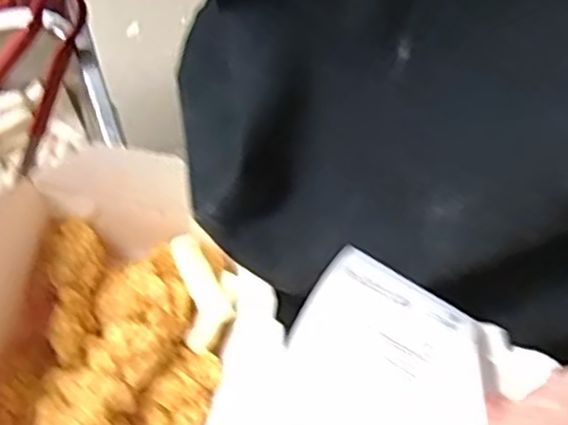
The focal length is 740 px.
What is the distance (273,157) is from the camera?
0.340 m

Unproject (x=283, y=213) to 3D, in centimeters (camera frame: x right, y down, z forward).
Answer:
(-0.1, 0.1, 35.0)

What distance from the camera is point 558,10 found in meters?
0.234

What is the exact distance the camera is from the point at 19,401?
42.1cm

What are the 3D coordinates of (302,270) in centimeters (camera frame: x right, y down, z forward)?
(0.8, 2.7, 34.3)

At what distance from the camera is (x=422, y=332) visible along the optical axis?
0.910 ft

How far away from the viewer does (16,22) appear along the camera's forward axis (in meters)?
0.577

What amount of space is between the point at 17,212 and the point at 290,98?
0.197 m

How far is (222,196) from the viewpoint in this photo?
0.350 meters

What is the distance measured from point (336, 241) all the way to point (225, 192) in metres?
0.057

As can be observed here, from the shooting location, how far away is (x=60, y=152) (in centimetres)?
61.7

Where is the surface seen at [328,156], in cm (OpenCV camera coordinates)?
(1.9, -2.5, 33.8)

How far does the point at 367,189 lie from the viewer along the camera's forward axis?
0.328 m

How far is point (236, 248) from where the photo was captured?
355 millimetres

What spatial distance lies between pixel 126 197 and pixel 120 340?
0.296ft

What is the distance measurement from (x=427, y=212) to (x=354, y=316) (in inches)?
2.11
